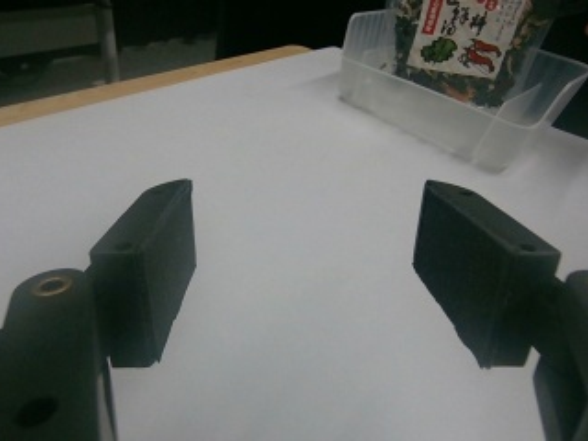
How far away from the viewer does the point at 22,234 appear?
0.786ft

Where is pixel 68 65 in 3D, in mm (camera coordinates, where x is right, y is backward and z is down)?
(-1127, -1947, -777)

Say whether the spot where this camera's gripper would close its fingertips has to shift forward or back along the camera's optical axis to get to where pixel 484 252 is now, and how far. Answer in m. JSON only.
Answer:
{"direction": "back", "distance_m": 0.026}

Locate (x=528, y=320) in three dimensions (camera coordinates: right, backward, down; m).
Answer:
(0.045, -0.079, 0.019)

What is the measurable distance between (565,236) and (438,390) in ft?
0.713

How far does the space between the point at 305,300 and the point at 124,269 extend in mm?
175

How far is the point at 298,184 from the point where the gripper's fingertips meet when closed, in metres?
0.227

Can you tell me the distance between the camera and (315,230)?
29.2cm

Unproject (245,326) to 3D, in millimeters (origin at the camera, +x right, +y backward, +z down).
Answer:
(-27, -217, 58)

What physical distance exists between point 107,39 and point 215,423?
1821 mm

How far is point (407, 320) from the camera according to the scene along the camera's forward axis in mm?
240

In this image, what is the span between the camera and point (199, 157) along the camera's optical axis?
341 millimetres

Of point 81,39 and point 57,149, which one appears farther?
point 81,39

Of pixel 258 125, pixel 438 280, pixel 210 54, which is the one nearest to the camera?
pixel 438 280

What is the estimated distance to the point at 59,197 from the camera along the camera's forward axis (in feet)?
0.889

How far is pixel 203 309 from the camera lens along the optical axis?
0.724 feet

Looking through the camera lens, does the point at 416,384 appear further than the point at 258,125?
No

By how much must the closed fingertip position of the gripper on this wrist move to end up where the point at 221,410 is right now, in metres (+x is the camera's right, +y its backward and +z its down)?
(-0.034, -0.072, 0.091)

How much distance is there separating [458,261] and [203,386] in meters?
0.142

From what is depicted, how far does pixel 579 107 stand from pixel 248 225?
51.3 cm

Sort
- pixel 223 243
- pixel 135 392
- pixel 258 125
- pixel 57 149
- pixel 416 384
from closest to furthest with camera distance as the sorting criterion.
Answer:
pixel 135 392, pixel 416 384, pixel 223 243, pixel 57 149, pixel 258 125

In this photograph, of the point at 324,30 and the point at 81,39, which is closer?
the point at 324,30

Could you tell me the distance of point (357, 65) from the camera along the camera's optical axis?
443mm

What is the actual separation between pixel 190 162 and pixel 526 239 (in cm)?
29.1

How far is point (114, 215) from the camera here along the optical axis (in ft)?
0.874

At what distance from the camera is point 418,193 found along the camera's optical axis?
353mm

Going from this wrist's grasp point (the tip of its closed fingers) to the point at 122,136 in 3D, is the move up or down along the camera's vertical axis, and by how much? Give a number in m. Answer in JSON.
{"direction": "up", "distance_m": 0.069}
